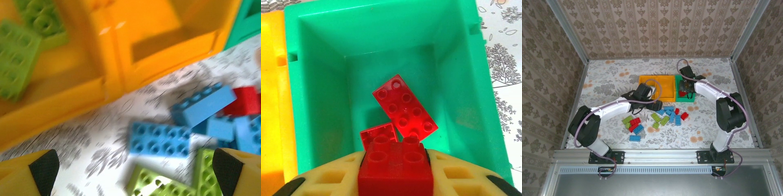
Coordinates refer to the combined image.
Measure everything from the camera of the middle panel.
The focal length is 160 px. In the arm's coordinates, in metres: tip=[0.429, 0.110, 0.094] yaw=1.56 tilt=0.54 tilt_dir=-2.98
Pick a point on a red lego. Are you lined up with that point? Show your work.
Red lego: pixel (395, 163)
Going straight down, the gripper lands at: (394, 158)
Gap right in the picture ≈ 0.003 m
Gap up in the picture ≈ 0.004 m
Picture right, in the arm's axes = (cos(yaw), sin(yaw)) = (cos(1.56), sin(1.56)) = (0.011, 1.000)
Picture up, in the arm's axes = (-sin(yaw), cos(yaw)) = (-1.000, 0.011)
Move = gap right * picture right + gap up * picture up = 0.003 * (0.011, 1.000) + 0.004 * (-1.000, 0.011) = (-0.004, 0.003) m
New position = tip + move = (0.429, 0.110) + (-0.004, 0.003) = (0.425, 0.113) m
Length of the move = sqrt((-0.004)^2 + 0.003^2) = 0.005 m
Lined up (within 0.02 m)? 0.005 < 0.02, so yes
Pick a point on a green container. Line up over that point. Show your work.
Green container: pixel (318, 81)
Going straight down, the gripper lands at: (394, 158)
Gap right in the picture ≈ -0.057 m
Gap up in the picture ≈ 0.050 m
Picture right, in the arm's axes = (cos(yaw), sin(yaw)) = (cos(1.56), sin(1.56)) = (0.011, 1.000)
Picture up, in the arm's axes = (-sin(yaw), cos(yaw)) = (-1.000, 0.011)
Move = gap right * picture right + gap up * picture up = -0.057 * (0.011, 1.000) + 0.050 * (-1.000, 0.011) = (-0.051, -0.056) m
New position = tip + move = (0.429, 0.110) + (-0.051, -0.056) = (0.378, 0.054) m
Length of the move = sqrt((-0.051)^2 + (-0.056)^2) = 0.076 m
Lined up already (within 0.02 m)? 0.076 >= 0.02, so no
